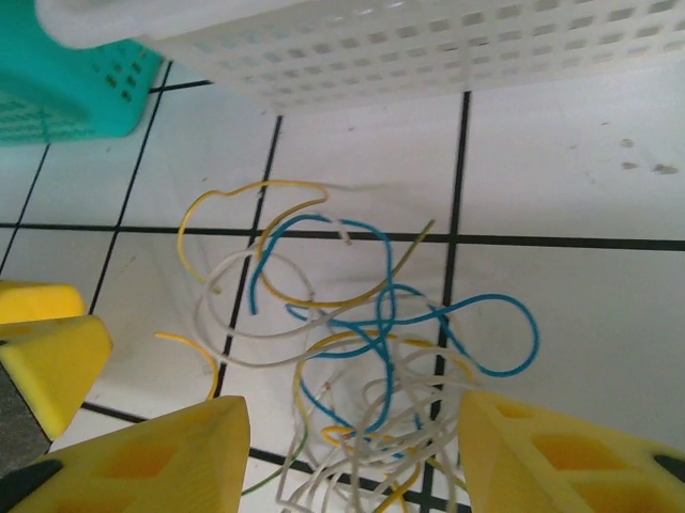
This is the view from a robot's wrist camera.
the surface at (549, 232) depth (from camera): 16.3 cm
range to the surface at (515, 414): 7.8 cm
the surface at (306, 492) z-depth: 16.7 cm
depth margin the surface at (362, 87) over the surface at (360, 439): 3.2 cm
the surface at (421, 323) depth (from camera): 17.1 cm
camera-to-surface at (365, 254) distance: 18.9 cm
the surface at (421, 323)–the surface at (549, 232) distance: 6.1 cm
